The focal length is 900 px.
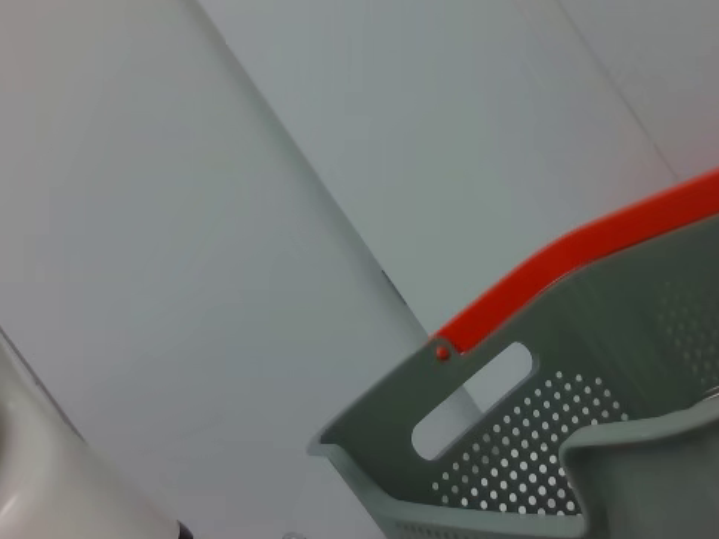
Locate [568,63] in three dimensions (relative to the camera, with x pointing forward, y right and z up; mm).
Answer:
(623, 143, 141)

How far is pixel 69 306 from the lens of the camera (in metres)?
0.801

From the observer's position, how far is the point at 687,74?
21.86 inches

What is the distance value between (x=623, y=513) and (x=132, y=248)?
2.035ft

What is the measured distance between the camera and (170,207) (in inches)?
33.62

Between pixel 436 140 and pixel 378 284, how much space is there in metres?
0.200

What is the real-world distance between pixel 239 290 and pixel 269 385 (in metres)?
0.096

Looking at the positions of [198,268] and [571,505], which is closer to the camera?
[571,505]

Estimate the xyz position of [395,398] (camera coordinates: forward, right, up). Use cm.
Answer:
(57.3, 2.3, -8.2)

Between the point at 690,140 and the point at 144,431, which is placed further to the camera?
the point at 144,431

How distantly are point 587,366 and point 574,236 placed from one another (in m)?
0.089

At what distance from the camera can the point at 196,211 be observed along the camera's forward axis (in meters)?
0.863

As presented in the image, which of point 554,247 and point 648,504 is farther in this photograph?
point 554,247

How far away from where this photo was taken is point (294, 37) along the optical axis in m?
0.856

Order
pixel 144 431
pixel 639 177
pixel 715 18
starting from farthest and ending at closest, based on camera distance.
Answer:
pixel 144 431 > pixel 639 177 > pixel 715 18

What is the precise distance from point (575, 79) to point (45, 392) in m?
0.509

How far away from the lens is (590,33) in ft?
1.957

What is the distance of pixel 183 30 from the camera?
89.3 centimetres

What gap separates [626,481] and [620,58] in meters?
0.374

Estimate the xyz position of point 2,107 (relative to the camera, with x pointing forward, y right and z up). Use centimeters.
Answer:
(81.4, -32.5, 14.8)

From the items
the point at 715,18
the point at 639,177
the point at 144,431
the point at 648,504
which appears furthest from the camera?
the point at 144,431

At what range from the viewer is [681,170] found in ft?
1.943

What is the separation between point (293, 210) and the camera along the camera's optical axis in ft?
2.950
